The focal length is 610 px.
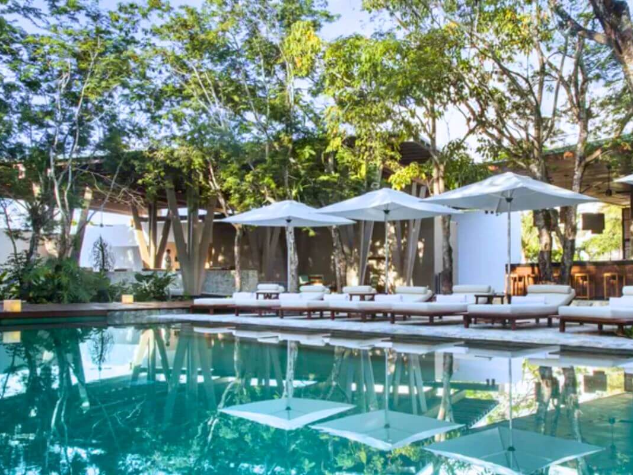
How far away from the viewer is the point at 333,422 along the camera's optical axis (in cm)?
499

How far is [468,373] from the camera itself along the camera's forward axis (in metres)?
7.14

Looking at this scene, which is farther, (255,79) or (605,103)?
(255,79)

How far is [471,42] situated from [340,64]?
2.77 m

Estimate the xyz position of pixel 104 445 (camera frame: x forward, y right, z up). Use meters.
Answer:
(4.43, -1.54, -1.51)

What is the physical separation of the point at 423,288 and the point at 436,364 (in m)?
4.55

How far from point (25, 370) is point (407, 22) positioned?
9917mm

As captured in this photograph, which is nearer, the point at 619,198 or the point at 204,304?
the point at 204,304

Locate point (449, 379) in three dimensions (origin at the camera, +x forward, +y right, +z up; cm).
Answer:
(678, 147, -157)

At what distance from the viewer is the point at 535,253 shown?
108 feet

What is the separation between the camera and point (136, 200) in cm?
1974

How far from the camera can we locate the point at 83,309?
46.5 feet

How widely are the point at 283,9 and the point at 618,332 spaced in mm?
10916

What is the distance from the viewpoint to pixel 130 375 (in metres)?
7.46

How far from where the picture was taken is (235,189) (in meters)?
16.6

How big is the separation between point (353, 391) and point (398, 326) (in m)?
4.88

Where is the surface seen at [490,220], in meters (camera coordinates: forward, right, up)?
(23.31, 6.65, 0.64)

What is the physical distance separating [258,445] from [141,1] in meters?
15.9

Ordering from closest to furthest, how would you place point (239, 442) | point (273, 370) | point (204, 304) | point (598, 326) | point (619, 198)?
1. point (239, 442)
2. point (273, 370)
3. point (598, 326)
4. point (204, 304)
5. point (619, 198)

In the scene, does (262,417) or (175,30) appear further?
(175,30)

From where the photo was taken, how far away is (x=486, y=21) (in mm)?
12162

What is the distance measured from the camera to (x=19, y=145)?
677 inches

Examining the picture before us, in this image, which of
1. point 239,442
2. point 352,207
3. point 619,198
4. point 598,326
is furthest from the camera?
point 619,198
